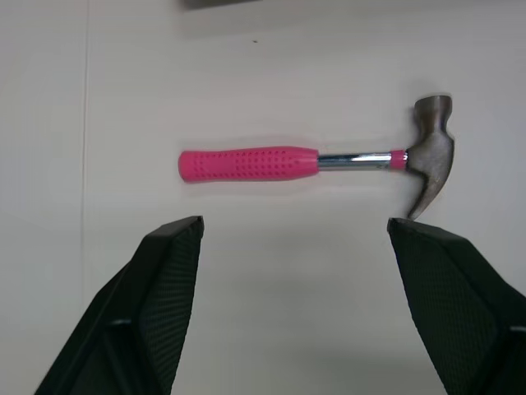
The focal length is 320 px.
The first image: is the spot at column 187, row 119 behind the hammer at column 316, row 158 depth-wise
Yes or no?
Yes
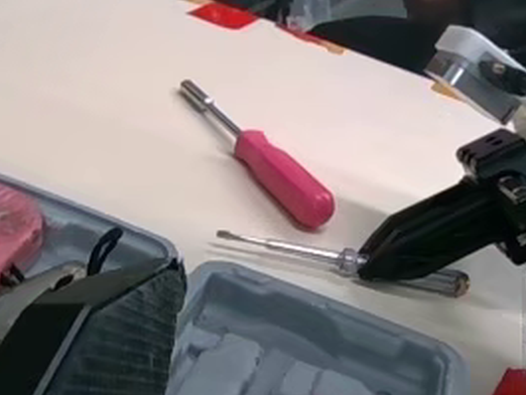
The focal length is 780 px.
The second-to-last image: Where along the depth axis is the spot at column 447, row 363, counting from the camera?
7.1 centimeters
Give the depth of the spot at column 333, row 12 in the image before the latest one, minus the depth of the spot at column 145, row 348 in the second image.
11.9 centimeters
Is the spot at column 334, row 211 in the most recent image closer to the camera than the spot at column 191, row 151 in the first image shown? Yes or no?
No
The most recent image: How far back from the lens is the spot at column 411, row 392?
30.8 centimeters
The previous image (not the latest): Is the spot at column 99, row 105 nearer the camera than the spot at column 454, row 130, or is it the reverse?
The spot at column 454, row 130
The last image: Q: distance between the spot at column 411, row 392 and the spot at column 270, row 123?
25.1 centimeters
